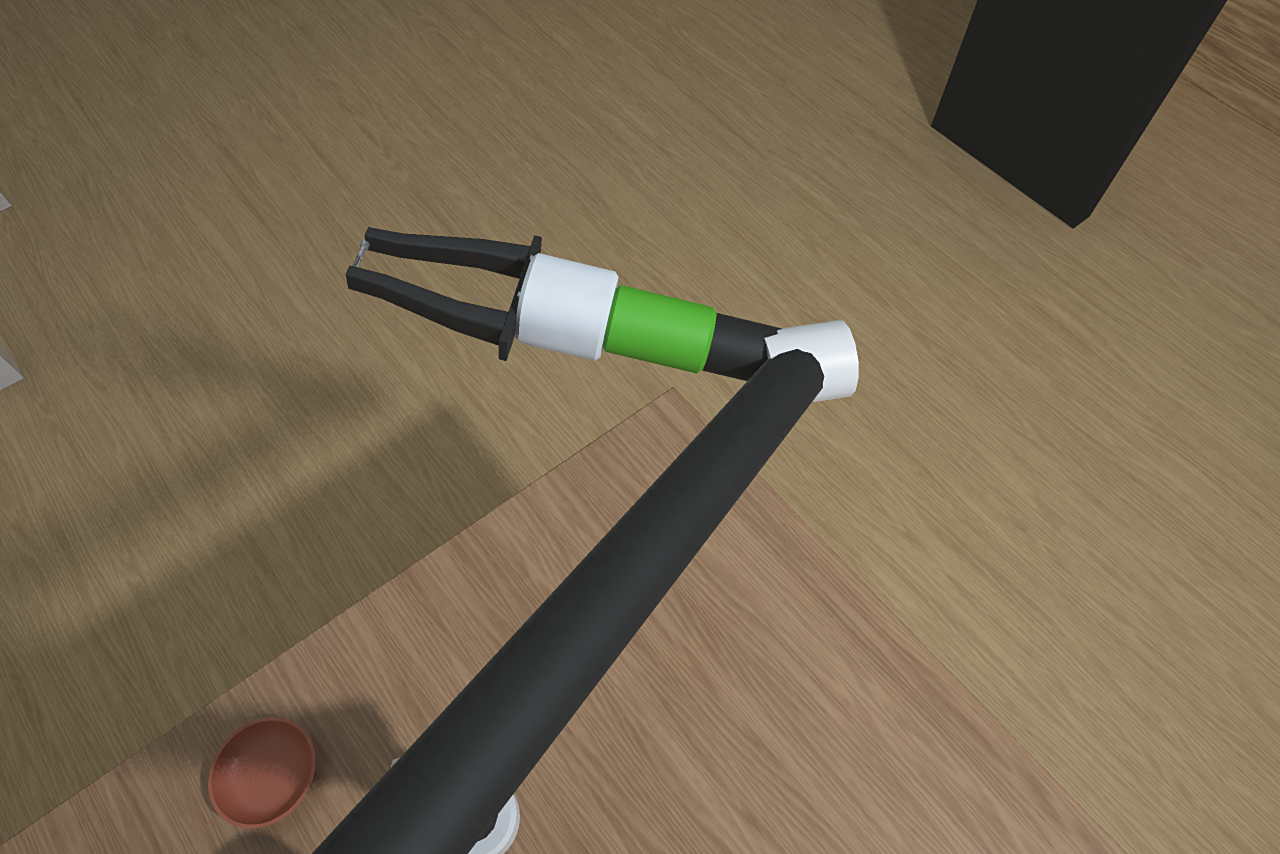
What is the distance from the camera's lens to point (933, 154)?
2248 millimetres

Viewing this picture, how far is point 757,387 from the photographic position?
55.4 centimetres

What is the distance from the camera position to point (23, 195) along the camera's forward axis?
214.8 cm

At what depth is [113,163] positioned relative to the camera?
2.21 meters

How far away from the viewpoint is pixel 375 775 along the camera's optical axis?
2.583 ft

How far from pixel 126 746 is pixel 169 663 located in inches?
5.79

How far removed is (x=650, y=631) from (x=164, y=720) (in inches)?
44.04

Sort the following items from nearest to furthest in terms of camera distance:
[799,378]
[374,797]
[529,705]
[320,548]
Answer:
1. [374,797]
2. [529,705]
3. [799,378]
4. [320,548]

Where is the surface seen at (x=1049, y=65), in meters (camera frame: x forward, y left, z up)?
(1.933, -0.906, 0.799)

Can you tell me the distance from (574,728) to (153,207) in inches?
75.54

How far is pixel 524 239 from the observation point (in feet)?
6.86

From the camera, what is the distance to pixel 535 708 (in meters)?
0.35

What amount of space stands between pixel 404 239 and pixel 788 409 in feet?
0.96

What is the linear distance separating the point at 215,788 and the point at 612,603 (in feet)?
1.86

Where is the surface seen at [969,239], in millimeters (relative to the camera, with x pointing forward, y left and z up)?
(2103, -793, 451)

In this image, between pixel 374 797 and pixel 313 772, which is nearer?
pixel 374 797

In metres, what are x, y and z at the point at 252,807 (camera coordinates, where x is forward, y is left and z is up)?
(0.768, 0.341, -0.334)

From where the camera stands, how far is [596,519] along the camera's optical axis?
0.92m

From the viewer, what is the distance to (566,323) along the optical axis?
0.59m

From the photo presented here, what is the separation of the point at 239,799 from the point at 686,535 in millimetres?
569

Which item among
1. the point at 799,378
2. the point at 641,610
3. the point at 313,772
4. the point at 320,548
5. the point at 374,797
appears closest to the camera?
the point at 374,797

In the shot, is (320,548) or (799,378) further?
(320,548)
